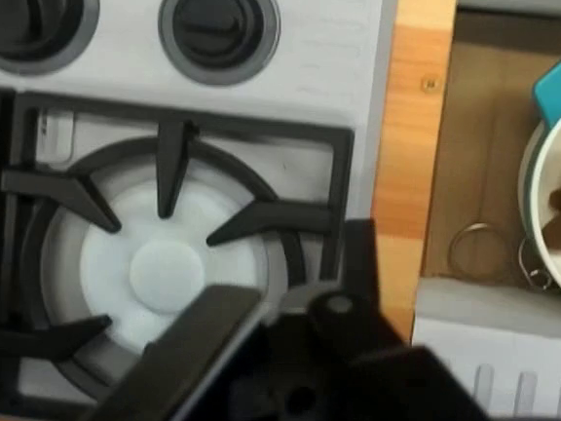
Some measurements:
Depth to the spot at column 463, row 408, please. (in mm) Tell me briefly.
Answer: Estimated at 88 millimeters.
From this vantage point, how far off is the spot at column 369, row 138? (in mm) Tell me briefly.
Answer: 288 millimeters, roughly.
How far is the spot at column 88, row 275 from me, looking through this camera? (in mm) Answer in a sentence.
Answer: The camera is 307 millimeters from the spot at column 88, row 275.
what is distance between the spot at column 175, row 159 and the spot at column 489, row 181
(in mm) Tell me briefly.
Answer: Around 178 millimeters.
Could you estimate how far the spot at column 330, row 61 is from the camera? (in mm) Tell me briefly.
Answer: Approximately 288 millimeters.
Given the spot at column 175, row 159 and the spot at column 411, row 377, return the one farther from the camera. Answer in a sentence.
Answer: I think the spot at column 175, row 159.
